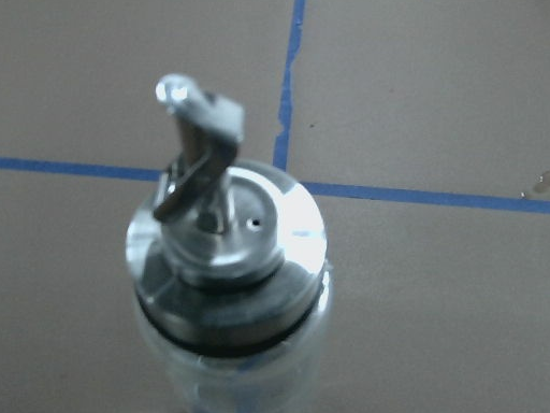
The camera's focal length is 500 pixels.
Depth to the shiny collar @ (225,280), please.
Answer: 11.4 cm.
